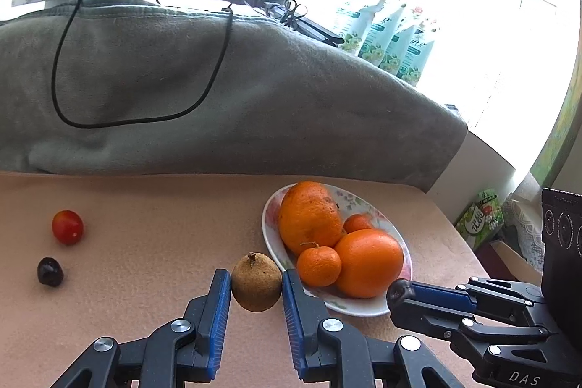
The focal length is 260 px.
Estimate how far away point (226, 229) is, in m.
0.262
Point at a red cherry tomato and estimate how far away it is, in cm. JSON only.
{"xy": [66, 224], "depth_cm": 18.5}
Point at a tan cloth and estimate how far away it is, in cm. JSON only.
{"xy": [167, 221], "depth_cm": 24.7}
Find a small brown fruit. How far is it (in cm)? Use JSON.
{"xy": [255, 276], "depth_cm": 11.7}
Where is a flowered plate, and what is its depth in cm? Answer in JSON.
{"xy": [351, 205], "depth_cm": 31.9}
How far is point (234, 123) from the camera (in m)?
0.246
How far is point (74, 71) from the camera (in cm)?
16.7
